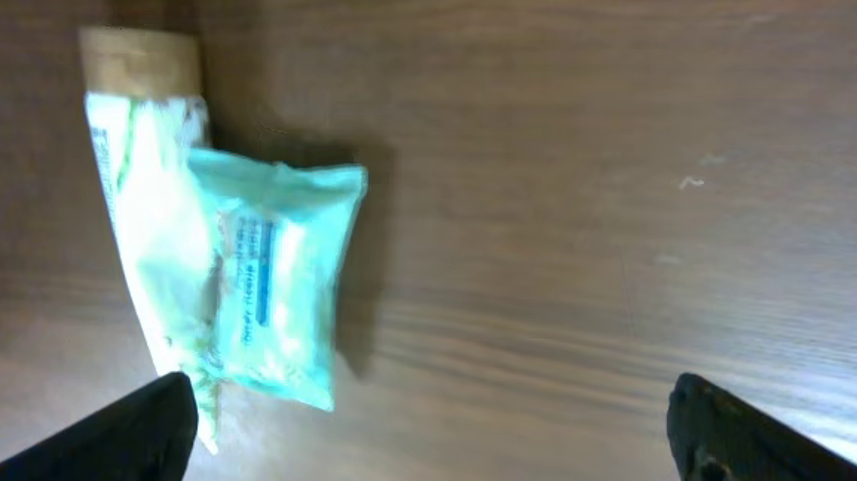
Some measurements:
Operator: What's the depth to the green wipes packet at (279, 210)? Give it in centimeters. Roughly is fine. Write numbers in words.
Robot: twenty-one centimetres
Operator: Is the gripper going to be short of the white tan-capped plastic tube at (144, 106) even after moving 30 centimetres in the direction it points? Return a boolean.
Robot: false
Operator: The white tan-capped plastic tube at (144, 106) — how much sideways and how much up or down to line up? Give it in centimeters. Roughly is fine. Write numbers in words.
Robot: left by twelve centimetres, up by three centimetres
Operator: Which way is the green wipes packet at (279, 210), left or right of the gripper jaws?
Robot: left
